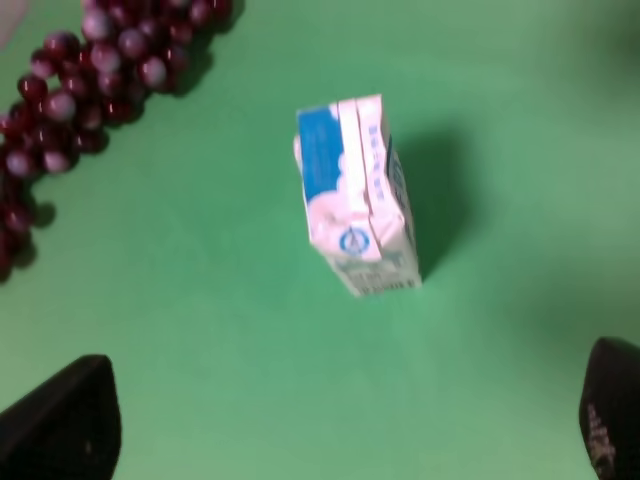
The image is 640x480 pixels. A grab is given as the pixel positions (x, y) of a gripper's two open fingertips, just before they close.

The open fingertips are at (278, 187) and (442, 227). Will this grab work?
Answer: Yes

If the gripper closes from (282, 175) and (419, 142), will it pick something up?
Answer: Yes

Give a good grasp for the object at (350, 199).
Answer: [[294, 213], [418, 187]]

